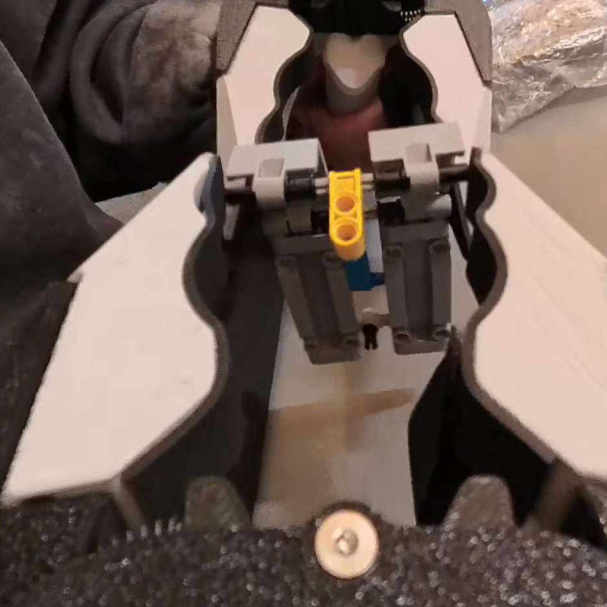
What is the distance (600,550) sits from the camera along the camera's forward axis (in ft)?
0.192

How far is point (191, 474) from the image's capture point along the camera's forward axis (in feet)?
0.251

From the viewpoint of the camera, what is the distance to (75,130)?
0.382m

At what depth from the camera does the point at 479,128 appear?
0.167 meters

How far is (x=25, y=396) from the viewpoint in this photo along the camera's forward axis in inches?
3.07

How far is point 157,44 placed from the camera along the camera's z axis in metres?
0.326
